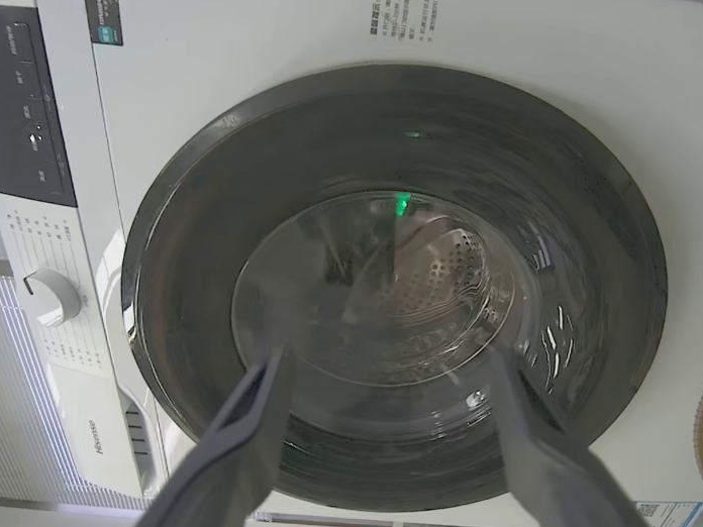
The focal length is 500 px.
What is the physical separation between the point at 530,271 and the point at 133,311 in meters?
0.33

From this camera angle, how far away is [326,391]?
0.52 meters

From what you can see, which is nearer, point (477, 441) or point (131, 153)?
point (131, 153)

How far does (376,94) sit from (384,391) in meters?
0.33

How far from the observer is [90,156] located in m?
0.38

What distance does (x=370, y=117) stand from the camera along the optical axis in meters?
0.31

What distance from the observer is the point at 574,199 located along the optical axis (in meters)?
0.34

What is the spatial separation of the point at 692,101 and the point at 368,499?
0.47 metres

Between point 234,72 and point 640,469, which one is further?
point 640,469

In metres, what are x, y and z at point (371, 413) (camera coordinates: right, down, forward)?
(0.020, 0.162, 0.526)

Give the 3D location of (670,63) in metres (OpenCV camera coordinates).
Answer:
(0.217, -0.137, 0.329)

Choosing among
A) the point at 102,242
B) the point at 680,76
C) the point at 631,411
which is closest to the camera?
the point at 680,76

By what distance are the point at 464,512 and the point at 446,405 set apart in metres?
0.15

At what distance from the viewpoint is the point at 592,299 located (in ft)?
1.26

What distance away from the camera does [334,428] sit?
521 millimetres

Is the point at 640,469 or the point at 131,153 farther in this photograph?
the point at 640,469

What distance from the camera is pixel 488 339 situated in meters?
0.48

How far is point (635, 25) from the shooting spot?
0.32 metres

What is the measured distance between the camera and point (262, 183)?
0.35 m

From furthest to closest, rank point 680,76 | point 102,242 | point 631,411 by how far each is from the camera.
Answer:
point 631,411 > point 102,242 > point 680,76

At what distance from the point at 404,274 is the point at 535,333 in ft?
0.43

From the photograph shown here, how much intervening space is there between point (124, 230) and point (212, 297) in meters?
0.09

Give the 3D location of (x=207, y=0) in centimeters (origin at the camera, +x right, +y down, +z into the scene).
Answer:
(-9.2, -16.8, 32.5)
